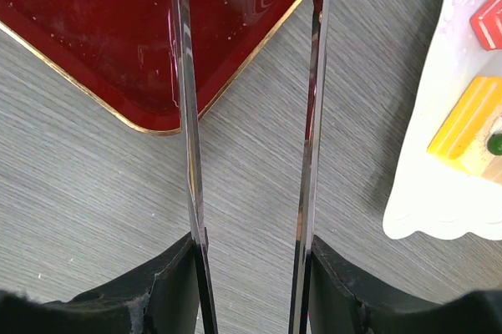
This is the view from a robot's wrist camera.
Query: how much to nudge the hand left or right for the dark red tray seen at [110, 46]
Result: left: 7.9 cm
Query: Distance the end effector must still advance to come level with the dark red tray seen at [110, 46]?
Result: 9.5 cm
